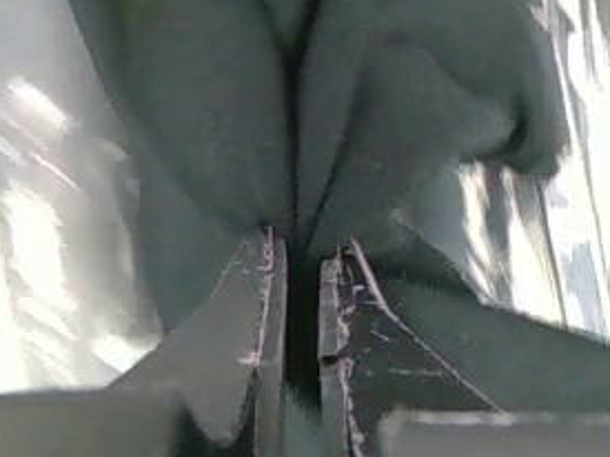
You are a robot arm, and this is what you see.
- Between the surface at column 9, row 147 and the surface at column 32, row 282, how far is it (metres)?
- 0.062 m
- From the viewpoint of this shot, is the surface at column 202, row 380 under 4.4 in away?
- yes
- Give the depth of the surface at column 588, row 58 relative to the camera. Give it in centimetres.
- 34.5 cm
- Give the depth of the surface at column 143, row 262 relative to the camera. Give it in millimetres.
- 386 mm
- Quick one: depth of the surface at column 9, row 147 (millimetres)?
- 392 mm
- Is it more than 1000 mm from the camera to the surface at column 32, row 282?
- no
